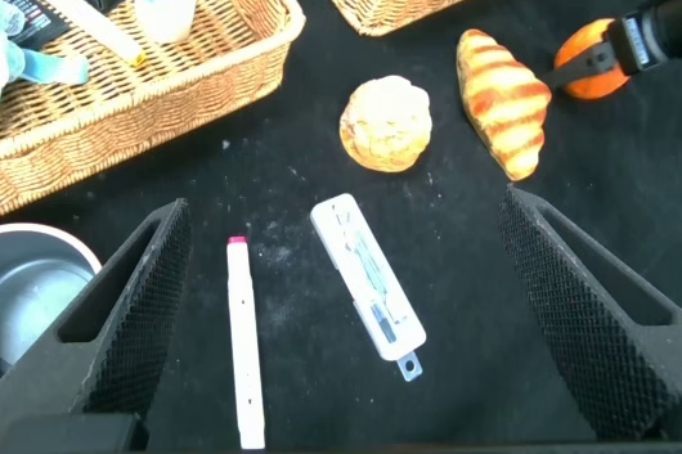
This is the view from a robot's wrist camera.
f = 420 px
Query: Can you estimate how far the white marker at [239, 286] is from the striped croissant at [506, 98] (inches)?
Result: About 11.2 inches apart.
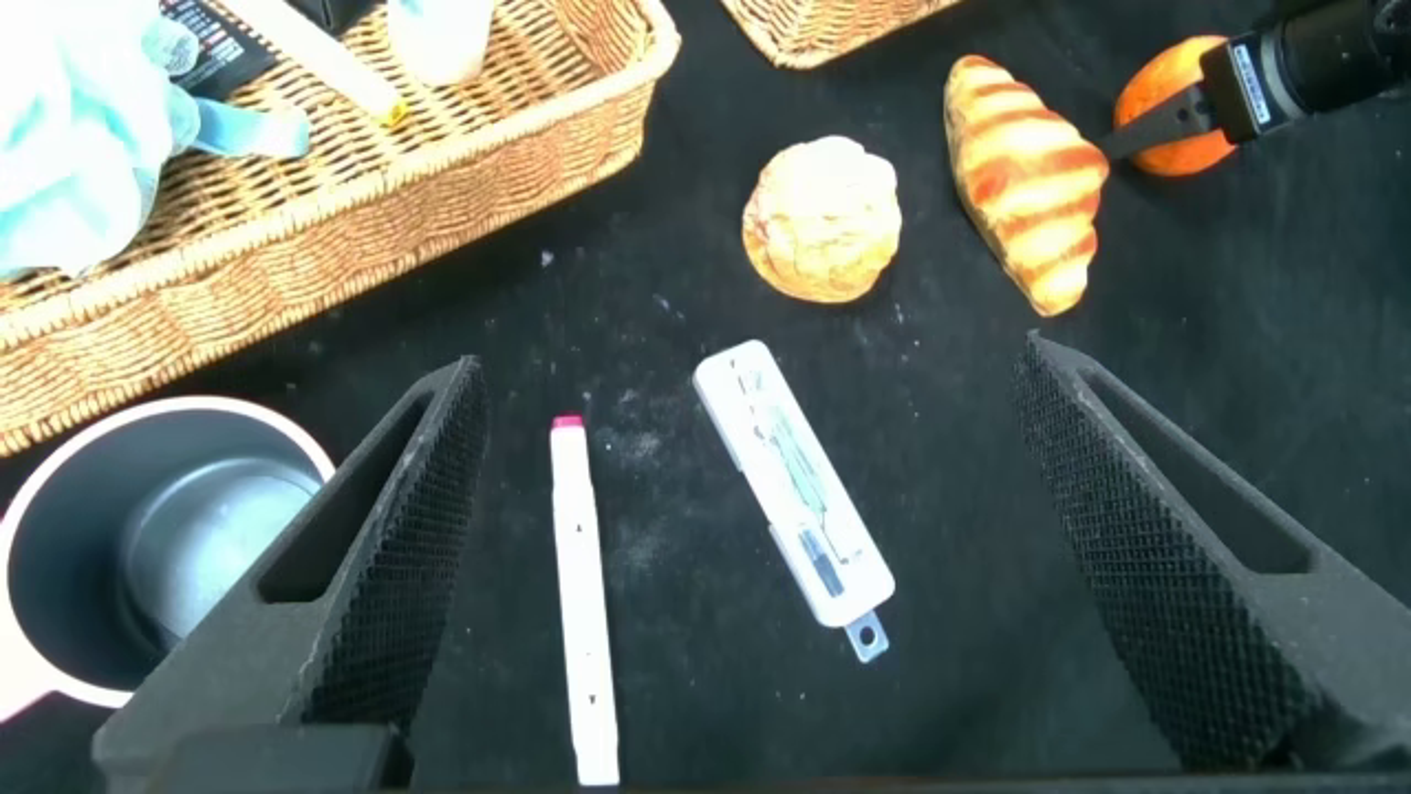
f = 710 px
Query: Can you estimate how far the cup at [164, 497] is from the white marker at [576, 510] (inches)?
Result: About 5.6 inches apart.
